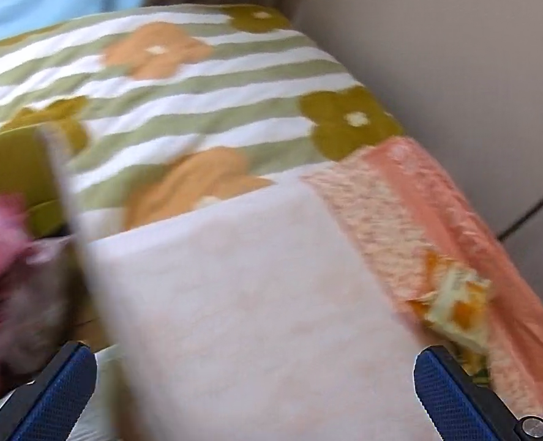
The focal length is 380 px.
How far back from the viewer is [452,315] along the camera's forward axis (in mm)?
307

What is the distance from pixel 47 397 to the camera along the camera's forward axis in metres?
0.072

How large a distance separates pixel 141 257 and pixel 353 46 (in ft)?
3.111

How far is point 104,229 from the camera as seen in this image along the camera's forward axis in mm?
500

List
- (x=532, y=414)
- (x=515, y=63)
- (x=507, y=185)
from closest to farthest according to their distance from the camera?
1. (x=532, y=414)
2. (x=515, y=63)
3. (x=507, y=185)

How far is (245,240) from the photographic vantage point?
37.3cm

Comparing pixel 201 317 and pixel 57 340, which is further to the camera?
pixel 201 317

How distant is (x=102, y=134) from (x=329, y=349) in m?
0.555

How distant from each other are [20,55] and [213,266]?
2.659ft

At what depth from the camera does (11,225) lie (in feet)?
0.672

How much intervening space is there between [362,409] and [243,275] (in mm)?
163

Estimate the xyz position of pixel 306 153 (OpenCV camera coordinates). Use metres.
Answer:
(0.066, -0.126, 0.700)

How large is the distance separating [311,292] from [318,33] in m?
1.023

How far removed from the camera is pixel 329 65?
922 mm

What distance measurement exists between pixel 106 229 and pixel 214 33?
66.6 centimetres

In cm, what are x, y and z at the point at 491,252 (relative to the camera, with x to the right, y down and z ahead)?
(24.5, 3.2, 36.8)

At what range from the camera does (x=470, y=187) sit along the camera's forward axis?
81.9 centimetres

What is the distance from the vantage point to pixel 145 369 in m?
0.267

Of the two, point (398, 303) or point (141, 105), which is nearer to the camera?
point (398, 303)

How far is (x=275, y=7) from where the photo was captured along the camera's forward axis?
1.164 metres

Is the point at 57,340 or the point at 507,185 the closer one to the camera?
the point at 57,340

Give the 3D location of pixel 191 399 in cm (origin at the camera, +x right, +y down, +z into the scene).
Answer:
(-6.1, 13.7, 26.2)

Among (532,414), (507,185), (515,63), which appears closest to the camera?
(532,414)
